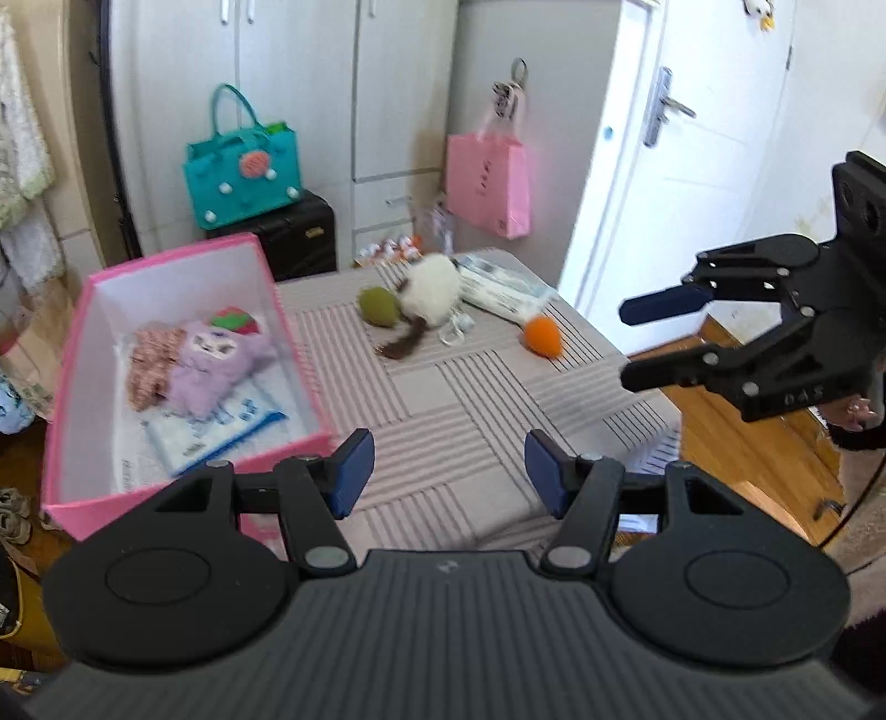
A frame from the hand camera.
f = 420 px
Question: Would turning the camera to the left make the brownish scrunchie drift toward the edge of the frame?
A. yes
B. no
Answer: B.

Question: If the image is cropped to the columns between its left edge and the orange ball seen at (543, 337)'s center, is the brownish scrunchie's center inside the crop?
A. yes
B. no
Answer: A.

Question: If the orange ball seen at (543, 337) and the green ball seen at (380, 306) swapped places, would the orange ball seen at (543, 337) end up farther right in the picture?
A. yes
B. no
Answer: B.

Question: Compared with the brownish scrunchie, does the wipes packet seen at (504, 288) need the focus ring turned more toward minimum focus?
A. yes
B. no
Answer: B.

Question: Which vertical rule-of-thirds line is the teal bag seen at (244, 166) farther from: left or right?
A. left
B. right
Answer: B.

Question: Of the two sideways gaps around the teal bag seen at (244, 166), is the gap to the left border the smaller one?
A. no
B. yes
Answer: B.

